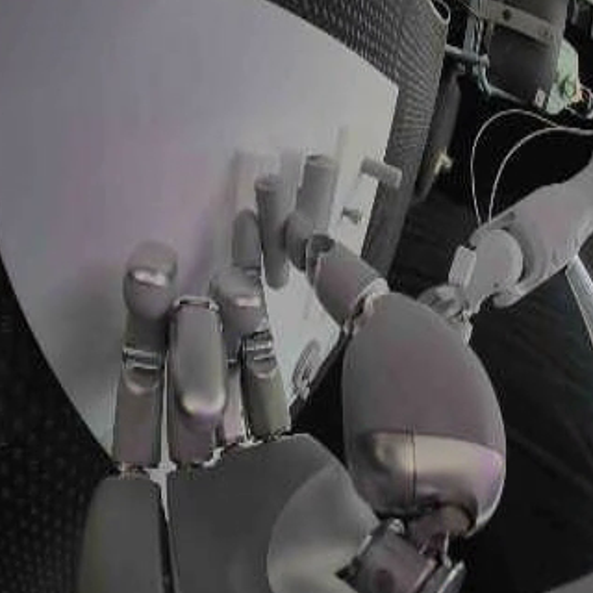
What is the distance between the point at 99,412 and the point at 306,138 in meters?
0.193

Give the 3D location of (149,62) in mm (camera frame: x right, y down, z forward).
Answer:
(-56, -72, 69)

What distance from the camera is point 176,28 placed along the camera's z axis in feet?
0.232

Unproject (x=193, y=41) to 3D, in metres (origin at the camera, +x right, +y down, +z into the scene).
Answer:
(-0.043, -0.086, 0.079)

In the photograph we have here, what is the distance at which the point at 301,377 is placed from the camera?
0.343m

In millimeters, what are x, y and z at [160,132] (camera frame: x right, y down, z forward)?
(-56, -55, 86)

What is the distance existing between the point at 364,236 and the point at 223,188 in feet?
0.999

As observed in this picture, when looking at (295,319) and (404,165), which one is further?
(404,165)

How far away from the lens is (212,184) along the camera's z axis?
119 millimetres

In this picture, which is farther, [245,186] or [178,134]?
[245,186]

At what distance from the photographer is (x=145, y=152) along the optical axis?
8.4 cm

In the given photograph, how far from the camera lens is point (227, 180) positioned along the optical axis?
12.6 cm

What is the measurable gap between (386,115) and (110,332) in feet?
1.116

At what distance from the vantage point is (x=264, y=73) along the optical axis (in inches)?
4.52

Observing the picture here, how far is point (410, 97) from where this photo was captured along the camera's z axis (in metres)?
0.348

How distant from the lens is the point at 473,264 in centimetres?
34.0

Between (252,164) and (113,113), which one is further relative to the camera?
(252,164)

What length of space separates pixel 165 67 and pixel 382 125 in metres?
0.281

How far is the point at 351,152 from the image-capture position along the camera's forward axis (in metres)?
0.227

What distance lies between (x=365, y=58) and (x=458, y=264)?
28.8 centimetres

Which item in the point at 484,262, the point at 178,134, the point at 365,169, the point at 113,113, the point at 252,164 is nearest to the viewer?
the point at 113,113

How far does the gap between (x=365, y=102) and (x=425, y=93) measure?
33.6 cm

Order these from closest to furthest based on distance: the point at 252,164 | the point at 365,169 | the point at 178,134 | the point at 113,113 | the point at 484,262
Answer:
the point at 113,113
the point at 178,134
the point at 252,164
the point at 365,169
the point at 484,262
